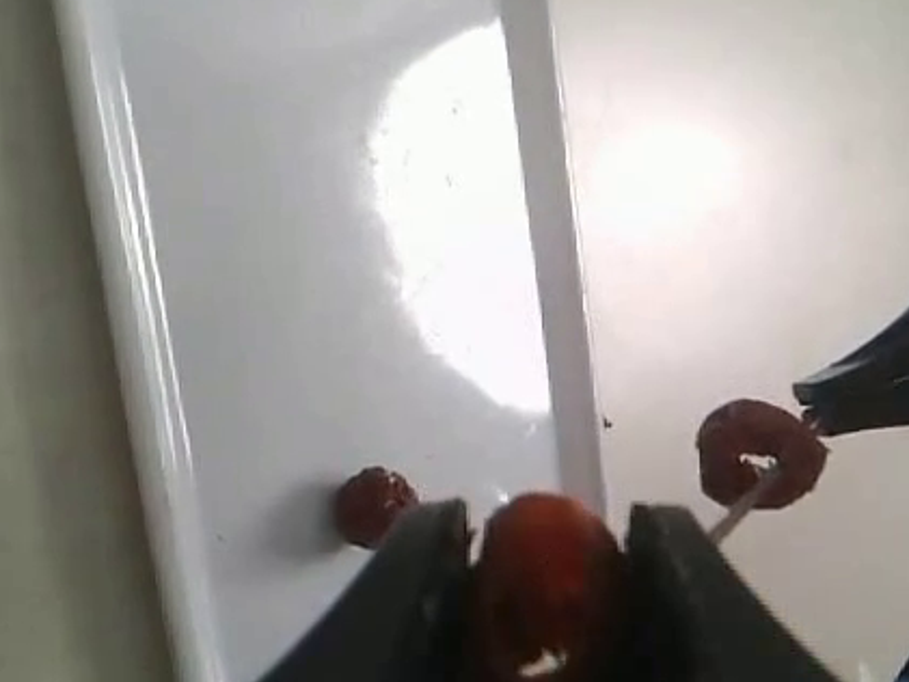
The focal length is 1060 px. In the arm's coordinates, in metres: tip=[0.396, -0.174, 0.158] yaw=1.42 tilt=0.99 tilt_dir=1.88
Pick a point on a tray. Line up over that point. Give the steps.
Tray: at (311, 70)
Going straight down, the gripper lands at: (559, 580)
Gap right in the image ≈ 0.116 m, ignoring height (the point only appears left of the landing spot because of the viewpoint)
Gap up in the image ≈ 0.103 m
Image right, in the arm's axes = (cos(yaw), sin(yaw)) = (cos(1.42), sin(1.42)) = (0.150, 0.989)
Image up, in the arm's axes = (-sin(yaw), cos(yaw)) = (-0.989, 0.150)
Move = gap right × image right + gap up × image up = 0.116 × (0.150, 0.989) + 0.103 × (-0.989, 0.150) = (-0.084, 0.130) m
Target = tip + move = (0.396, -0.174) + (-0.084, 0.130) = (0.312, -0.044) m
Length of the move = √((-0.084)² + 0.130²) = 0.155 m
Lined up to begin with (within 0.02 m)? 0.155 ≥ 0.02, so no
